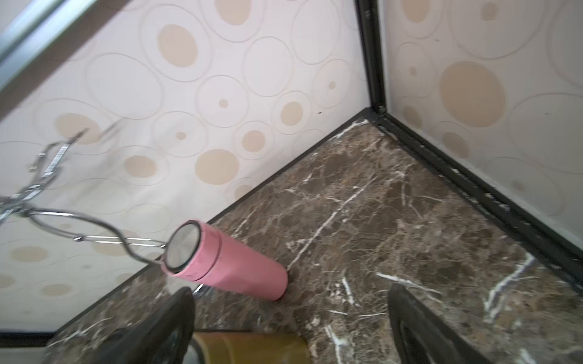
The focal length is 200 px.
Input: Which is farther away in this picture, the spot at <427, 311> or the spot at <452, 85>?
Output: The spot at <452, 85> is farther.
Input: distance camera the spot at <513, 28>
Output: Around 22.1 cm.
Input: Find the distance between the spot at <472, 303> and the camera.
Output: Maybe 26.6 cm.
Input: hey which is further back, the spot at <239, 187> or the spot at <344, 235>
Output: The spot at <239, 187> is further.
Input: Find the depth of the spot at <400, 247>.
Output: Somewhere near 33.3 cm.
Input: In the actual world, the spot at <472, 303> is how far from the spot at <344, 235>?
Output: Somewhere around 18.8 cm.
